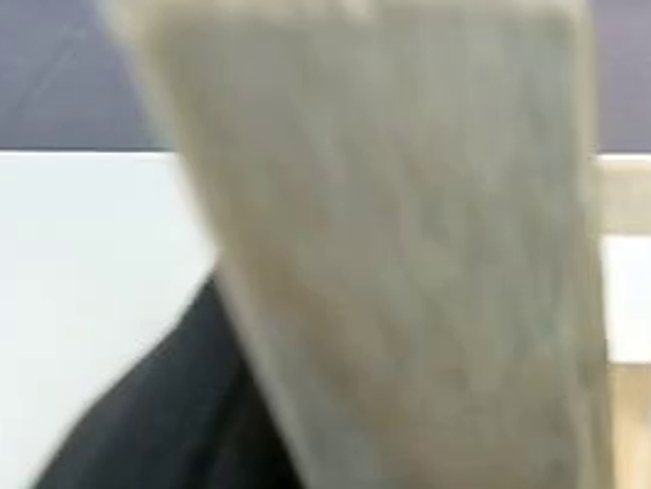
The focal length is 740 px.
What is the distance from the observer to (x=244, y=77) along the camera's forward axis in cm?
5.2

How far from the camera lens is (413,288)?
5.9 centimetres

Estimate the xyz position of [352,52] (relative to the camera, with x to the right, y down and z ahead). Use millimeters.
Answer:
(2, -13, 50)

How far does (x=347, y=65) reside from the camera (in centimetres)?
5.1

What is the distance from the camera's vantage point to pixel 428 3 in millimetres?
47

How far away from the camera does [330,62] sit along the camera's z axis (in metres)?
0.05

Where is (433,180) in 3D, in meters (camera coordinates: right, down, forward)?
(0.008, -0.005, 0.055)

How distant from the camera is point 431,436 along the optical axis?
0.06 metres

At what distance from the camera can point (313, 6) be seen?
4.9 centimetres

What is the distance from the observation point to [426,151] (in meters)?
0.05

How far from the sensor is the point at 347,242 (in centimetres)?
5.8

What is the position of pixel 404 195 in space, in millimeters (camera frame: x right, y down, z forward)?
(6, -4, 56)

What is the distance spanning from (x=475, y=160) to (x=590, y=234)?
12 millimetres
